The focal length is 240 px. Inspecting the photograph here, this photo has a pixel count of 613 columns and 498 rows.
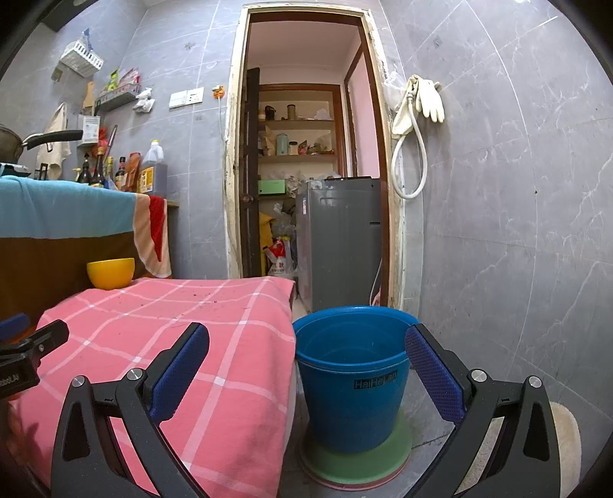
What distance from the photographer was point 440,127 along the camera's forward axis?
28.26 inches

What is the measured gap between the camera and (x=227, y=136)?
868 mm

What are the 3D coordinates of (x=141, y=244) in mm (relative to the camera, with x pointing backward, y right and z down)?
(-622, -519, -36)

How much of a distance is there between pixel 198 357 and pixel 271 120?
2382mm

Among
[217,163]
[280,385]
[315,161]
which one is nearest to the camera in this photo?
[280,385]

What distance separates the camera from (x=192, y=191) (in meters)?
0.880

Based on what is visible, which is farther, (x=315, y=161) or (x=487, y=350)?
(x=315, y=161)

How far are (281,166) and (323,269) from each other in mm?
1291

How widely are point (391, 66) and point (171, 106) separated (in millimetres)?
1096

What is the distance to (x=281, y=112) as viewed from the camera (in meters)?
2.087

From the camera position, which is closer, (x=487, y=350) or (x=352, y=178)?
(x=487, y=350)

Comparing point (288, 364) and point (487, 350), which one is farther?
point (487, 350)

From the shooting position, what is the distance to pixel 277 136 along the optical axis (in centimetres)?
209.9

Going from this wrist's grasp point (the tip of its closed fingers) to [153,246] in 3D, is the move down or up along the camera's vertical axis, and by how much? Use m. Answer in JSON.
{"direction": "up", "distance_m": 0.067}

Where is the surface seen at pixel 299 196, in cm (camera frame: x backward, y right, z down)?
(-156.6, -3.1, -40.1)

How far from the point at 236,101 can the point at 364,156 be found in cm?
121.3

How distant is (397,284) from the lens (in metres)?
1.028

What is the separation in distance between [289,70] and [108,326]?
2.635 metres

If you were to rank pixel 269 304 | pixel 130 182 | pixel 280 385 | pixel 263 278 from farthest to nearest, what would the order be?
pixel 130 182 → pixel 263 278 → pixel 269 304 → pixel 280 385

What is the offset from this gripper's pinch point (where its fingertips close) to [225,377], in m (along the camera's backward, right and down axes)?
(-0.070, -0.078, 0.083)

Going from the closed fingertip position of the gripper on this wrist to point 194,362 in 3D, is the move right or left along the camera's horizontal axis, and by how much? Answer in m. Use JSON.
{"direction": "left", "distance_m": 0.050}

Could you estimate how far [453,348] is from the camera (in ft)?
2.391

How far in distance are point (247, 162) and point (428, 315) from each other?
1.583m

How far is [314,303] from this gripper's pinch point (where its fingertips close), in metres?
1.281

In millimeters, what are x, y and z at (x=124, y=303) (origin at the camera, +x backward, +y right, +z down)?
(-351, -348, 94)

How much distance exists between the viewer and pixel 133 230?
579 millimetres

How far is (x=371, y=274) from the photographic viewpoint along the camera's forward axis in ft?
4.587
